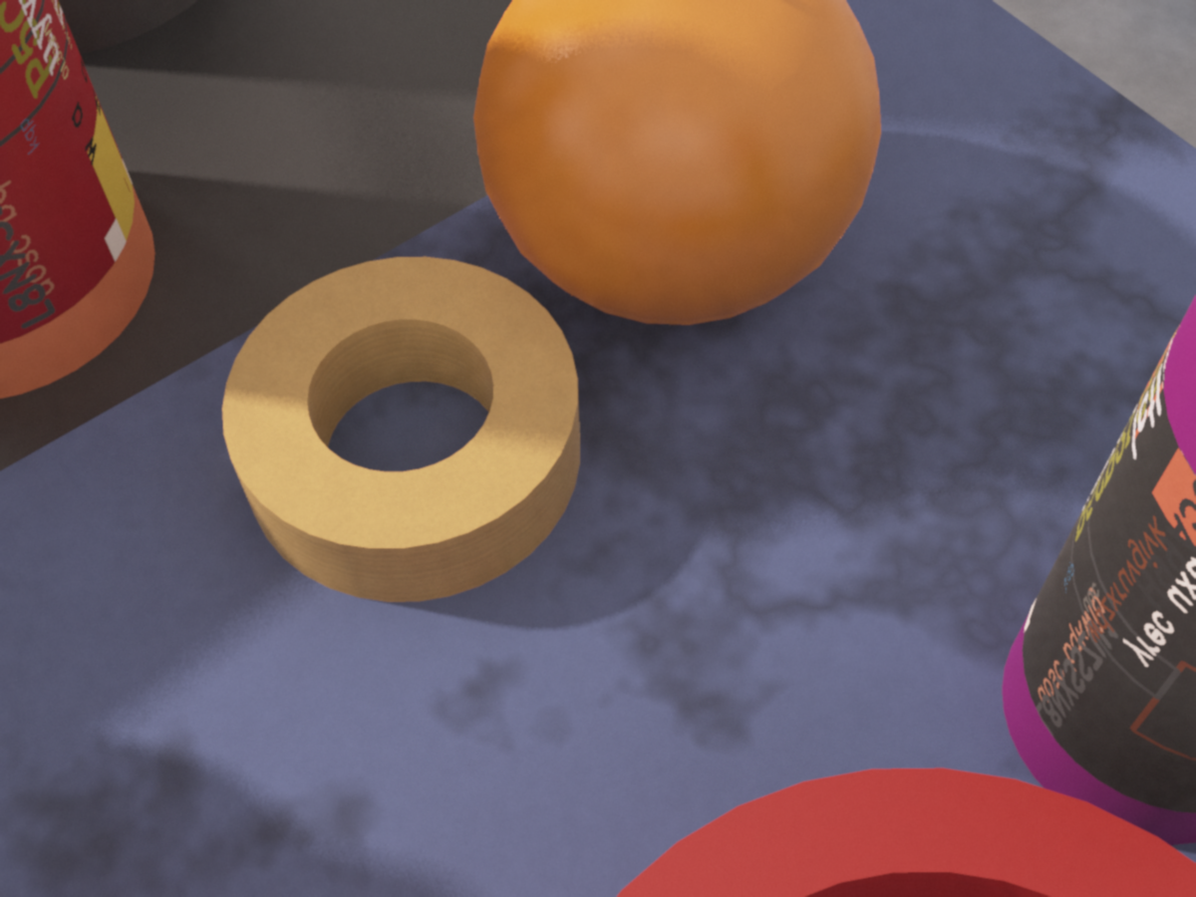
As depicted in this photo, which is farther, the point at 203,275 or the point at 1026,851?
the point at 203,275

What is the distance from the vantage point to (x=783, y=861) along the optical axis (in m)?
0.177

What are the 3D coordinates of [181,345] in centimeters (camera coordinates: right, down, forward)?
(-8.0, -2.0, 28.2)

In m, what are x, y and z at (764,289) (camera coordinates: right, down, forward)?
(0.029, -0.028, 0.254)

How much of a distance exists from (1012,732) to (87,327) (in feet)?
0.592

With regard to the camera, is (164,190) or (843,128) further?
(164,190)

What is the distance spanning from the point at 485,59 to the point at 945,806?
14.9cm

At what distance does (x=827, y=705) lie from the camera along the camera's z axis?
0.786 feet

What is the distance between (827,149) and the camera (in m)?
0.239

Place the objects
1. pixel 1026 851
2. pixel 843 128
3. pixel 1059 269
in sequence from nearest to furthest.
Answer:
pixel 1026 851 < pixel 843 128 < pixel 1059 269

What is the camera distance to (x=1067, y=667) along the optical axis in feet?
0.682

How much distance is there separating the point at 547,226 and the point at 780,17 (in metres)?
0.051

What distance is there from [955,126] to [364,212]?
0.126 meters

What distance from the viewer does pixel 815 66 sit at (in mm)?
236

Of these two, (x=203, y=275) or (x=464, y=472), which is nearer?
(x=464, y=472)

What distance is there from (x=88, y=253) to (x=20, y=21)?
0.048m

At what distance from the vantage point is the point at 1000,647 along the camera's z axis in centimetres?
24.5

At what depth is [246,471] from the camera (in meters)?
0.243

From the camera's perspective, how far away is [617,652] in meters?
0.245

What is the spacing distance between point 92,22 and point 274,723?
0.171 m

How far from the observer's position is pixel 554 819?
230 mm

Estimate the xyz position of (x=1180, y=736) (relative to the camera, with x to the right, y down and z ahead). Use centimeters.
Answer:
(7.8, 3.8, 19.5)

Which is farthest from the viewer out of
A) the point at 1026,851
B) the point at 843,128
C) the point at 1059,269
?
the point at 1059,269
